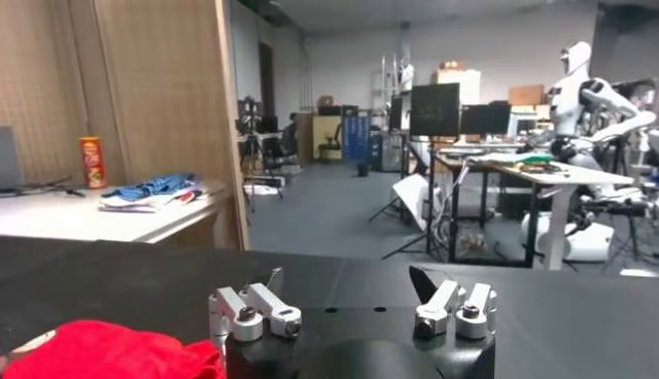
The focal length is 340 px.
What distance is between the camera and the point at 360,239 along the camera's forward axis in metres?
2.99

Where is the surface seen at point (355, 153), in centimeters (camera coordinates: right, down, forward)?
(54.5, -93.8, 761.9)

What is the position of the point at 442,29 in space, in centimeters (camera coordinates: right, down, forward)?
(232.1, -348.4, 705.9)

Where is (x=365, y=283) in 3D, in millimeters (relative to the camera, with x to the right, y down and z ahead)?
(54, 140, 543)

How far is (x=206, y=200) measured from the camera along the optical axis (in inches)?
45.96

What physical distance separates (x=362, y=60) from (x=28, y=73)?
22.413 feet

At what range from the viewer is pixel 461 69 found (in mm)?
6510

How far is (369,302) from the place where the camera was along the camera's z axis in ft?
1.61

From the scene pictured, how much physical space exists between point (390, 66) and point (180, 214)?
719.6cm

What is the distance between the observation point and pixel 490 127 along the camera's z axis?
3.58 metres

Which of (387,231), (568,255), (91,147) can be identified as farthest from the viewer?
(387,231)

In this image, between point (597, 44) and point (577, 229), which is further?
point (597, 44)

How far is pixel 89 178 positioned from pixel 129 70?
0.48 meters

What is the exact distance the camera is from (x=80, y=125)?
4.905 feet

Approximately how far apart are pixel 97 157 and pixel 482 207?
303.7 centimetres

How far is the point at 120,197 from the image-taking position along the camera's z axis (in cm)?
103.1

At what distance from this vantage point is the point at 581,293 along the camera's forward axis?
498 mm

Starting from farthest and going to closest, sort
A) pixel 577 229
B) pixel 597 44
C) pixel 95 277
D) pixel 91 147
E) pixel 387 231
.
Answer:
pixel 597 44, pixel 387 231, pixel 577 229, pixel 91 147, pixel 95 277

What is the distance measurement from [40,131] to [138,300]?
1394 millimetres

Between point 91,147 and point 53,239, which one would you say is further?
point 91,147

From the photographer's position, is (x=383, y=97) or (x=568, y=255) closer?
(x=568, y=255)

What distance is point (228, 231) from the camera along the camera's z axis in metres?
1.33

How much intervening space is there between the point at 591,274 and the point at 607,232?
7.886 ft
